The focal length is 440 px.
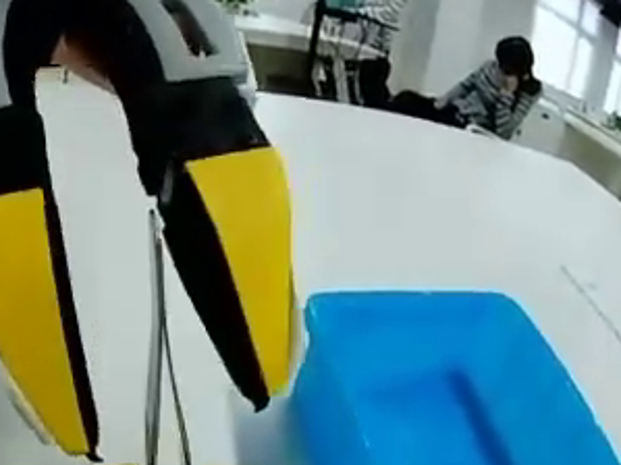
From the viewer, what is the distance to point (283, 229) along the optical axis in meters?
0.086

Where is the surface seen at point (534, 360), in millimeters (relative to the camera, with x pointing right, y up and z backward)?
(113, -56, -187)

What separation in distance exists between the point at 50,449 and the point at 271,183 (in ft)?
0.435

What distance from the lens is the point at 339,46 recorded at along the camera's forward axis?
2.085 metres

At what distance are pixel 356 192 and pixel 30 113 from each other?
1.163ft

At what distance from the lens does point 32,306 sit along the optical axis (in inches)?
2.28

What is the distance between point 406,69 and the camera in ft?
14.650

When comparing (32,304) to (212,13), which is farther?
(212,13)

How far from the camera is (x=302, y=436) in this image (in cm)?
17.0

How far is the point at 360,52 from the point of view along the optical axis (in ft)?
7.070

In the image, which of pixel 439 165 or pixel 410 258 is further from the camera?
pixel 439 165

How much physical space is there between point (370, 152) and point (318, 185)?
0.159 m

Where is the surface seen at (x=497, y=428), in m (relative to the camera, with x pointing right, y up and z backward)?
(0.101, -0.092, -0.194)

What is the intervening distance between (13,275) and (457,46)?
4578 millimetres

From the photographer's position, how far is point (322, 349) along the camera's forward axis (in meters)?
0.153

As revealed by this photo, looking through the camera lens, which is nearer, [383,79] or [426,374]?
[426,374]

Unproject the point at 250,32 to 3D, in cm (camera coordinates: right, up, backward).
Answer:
(-24.3, 100.6, -204.0)

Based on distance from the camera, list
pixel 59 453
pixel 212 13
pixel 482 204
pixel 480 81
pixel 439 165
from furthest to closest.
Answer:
pixel 480 81 > pixel 439 165 > pixel 482 204 > pixel 59 453 > pixel 212 13

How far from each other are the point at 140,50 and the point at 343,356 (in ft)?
0.472

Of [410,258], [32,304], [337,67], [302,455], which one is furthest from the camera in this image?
[337,67]

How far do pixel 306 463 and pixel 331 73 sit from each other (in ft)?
7.634

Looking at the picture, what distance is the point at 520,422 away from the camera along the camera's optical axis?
18.4cm

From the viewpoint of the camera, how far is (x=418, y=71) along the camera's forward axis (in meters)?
4.491
